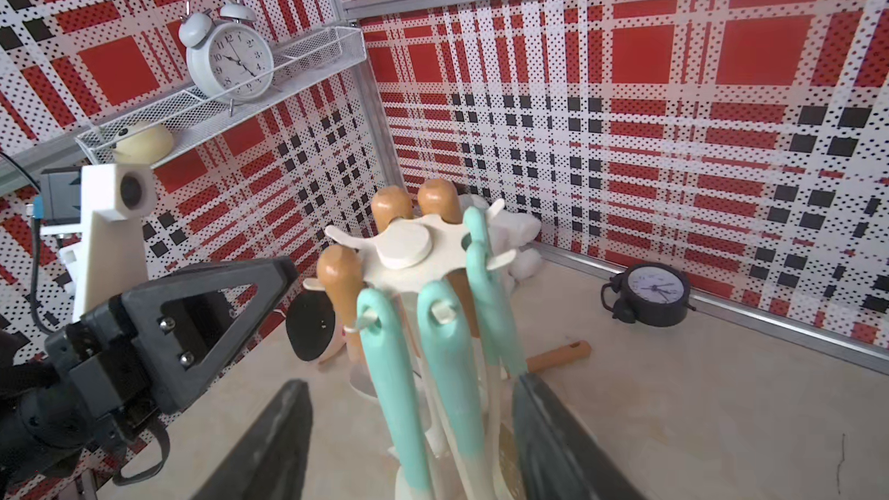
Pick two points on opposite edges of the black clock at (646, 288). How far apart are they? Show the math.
Actual span ≈ 9.0 cm
Edge pixels: (643, 323), (650, 263)
Span in pixels = √((650 − 643)² + (323 − 263)²) = 60 px
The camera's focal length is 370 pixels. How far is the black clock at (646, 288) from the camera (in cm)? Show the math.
Depth = focal length × actual span ÷ span in pixels = 370 × 9.0 ÷ 60 = 55.5 cm
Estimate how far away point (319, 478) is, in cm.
49.3
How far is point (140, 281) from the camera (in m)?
0.238
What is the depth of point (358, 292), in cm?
16.8
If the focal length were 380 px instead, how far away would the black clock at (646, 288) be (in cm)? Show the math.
Depth = focal length × actual span ÷ span in pixels = 380 × 9.0 ÷ 60 = 57.0 cm
